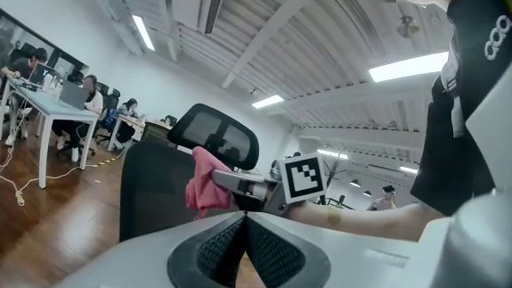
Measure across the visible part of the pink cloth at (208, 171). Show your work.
True span ≈ 10.9 cm
Edges: (208, 151), (208, 209)
Span in the image = 209 - 151 = 58 px
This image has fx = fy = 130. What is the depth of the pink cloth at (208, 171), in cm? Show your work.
Depth = focal length · true span / span in the image = 130 · 10.9 / 58 = 24.4 cm
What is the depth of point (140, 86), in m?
2.90
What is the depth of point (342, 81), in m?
1.83
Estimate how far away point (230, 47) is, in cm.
233.1
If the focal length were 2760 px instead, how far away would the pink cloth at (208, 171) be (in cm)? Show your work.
Depth = focal length · true span / span in the image = 2760 · 10.9 / 58 = 518.7 cm
